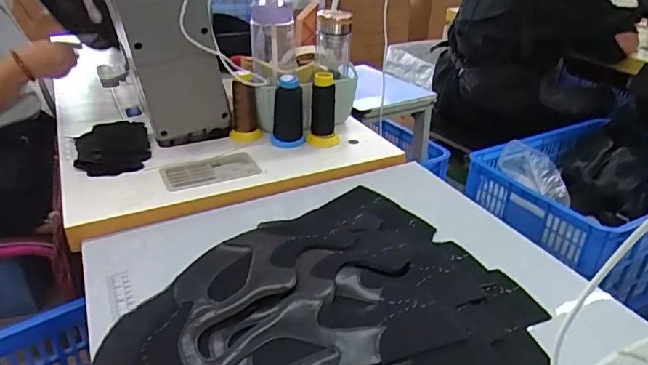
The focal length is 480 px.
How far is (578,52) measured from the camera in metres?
1.664

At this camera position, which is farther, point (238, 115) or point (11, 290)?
point (11, 290)

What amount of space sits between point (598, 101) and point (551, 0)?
0.513 m

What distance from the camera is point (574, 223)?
40.48 inches

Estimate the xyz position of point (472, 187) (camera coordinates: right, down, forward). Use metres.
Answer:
(0.390, 0.014, 1.255)

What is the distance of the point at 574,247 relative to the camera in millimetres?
1025

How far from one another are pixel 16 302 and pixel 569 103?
70.84 inches

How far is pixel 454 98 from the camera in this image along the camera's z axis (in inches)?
63.40

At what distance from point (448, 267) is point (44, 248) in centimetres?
89.3

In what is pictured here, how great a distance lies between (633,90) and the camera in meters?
1.453

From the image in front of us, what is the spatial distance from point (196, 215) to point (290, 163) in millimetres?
184

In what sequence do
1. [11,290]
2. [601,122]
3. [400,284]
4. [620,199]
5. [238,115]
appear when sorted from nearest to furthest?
[400,284] → [238,115] → [11,290] → [620,199] → [601,122]

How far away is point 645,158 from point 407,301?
121.3 cm

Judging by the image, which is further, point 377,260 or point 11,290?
point 11,290

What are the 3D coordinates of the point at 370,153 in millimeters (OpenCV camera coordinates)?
(82, -51, 849)

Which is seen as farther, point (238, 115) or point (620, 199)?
point (620, 199)

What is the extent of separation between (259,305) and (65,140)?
0.567 meters

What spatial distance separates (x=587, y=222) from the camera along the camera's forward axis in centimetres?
100.4

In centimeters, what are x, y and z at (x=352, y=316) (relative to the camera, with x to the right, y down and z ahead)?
(2.8, 13.0, 46.5)

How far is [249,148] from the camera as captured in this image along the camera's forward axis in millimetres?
851

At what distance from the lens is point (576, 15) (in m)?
1.563

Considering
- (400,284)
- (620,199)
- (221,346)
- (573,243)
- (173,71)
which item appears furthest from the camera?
(620,199)

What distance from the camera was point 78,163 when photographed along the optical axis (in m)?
0.741
